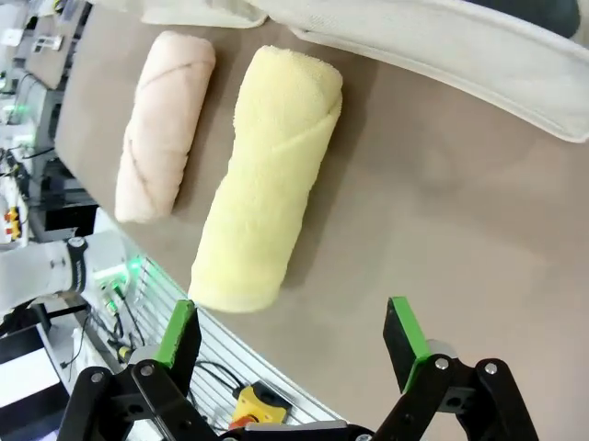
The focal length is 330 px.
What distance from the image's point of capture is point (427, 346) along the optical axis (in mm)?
102

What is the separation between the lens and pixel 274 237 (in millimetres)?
257

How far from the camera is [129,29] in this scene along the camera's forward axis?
0.447m

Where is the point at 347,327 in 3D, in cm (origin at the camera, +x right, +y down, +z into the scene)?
(4.6, 9.0, 28.7)

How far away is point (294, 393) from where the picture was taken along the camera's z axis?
1.660 ft

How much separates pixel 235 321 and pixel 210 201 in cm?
13.5

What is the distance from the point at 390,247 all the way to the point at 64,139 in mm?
703

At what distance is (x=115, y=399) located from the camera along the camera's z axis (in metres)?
0.082

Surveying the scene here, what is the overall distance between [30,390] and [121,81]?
911 mm

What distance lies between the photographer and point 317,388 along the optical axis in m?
0.308

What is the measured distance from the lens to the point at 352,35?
20.0cm

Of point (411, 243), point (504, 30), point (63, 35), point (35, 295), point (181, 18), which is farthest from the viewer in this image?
point (63, 35)

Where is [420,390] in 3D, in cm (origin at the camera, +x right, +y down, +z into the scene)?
(3.5, 4.6, 8.1)

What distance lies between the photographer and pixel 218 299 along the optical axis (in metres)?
0.265

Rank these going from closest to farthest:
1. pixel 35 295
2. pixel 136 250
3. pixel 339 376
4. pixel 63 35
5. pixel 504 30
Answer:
pixel 504 30
pixel 339 376
pixel 35 295
pixel 136 250
pixel 63 35

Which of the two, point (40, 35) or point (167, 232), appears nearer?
point (167, 232)

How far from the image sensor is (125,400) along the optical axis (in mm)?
83

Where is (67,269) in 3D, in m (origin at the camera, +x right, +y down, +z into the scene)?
(-0.479, 0.091, 0.584)

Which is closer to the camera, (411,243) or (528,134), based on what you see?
(528,134)

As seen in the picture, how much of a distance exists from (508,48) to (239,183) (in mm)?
196

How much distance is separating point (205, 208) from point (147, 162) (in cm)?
8.3

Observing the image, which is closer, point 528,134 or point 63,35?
point 528,134

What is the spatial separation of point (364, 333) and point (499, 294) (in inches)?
4.70
